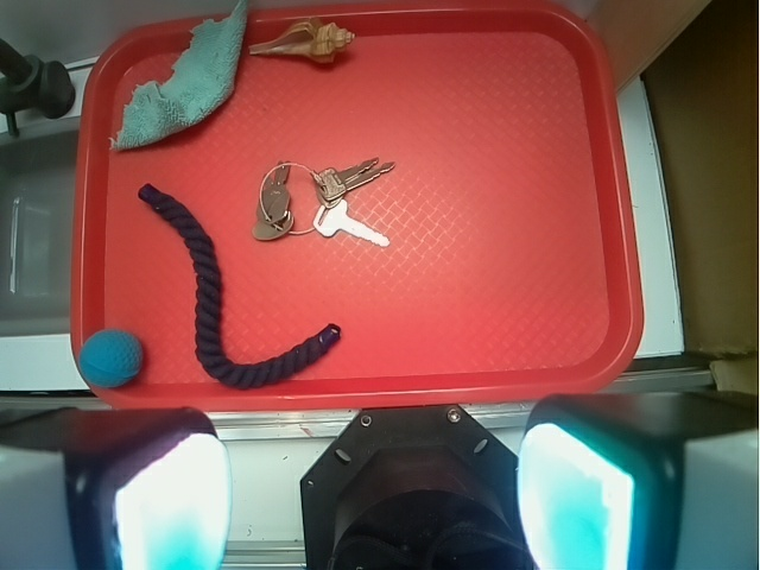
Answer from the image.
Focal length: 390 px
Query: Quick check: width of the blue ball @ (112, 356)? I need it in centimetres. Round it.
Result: The blue ball @ (112, 356): about 4 cm.
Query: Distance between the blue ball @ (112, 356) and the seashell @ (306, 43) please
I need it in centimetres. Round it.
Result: Roughly 26 cm in a straight line.
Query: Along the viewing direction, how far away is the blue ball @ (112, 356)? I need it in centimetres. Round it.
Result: It's about 25 cm away.
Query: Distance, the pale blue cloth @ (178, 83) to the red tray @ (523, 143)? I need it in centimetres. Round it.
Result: Straight line: 25 cm.
